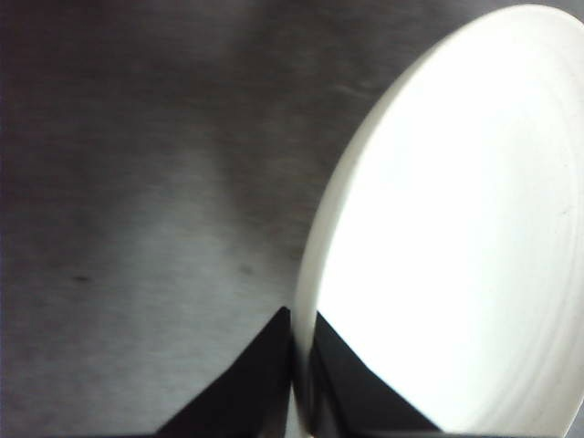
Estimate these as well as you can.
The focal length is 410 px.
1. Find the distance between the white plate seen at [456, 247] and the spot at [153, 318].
about 138 mm
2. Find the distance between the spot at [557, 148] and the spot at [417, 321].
about 111 mm
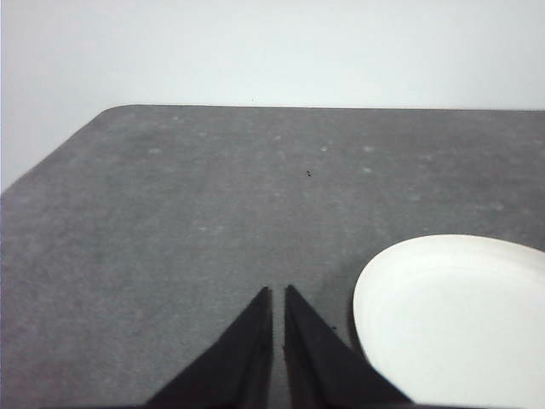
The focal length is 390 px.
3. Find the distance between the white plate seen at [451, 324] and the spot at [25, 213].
about 413 mm
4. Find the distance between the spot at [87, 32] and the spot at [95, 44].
about 22 mm
